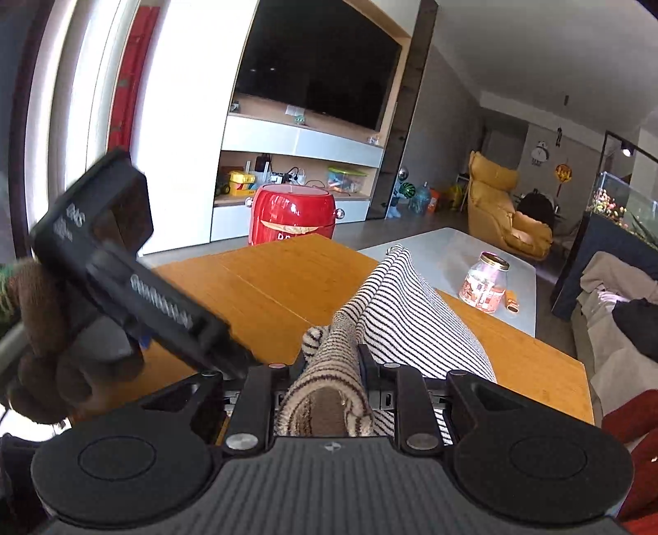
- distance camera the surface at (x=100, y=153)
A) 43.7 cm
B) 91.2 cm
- B) 91.2 cm
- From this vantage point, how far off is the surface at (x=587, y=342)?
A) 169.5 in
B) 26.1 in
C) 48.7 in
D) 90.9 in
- C) 48.7 in
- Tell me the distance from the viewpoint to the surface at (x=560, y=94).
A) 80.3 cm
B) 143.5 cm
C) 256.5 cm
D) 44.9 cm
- C) 256.5 cm
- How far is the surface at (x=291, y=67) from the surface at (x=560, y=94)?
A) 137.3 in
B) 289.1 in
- A) 137.3 in
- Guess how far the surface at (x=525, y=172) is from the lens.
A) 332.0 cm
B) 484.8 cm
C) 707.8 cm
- B) 484.8 cm
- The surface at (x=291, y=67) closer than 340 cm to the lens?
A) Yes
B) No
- A) Yes
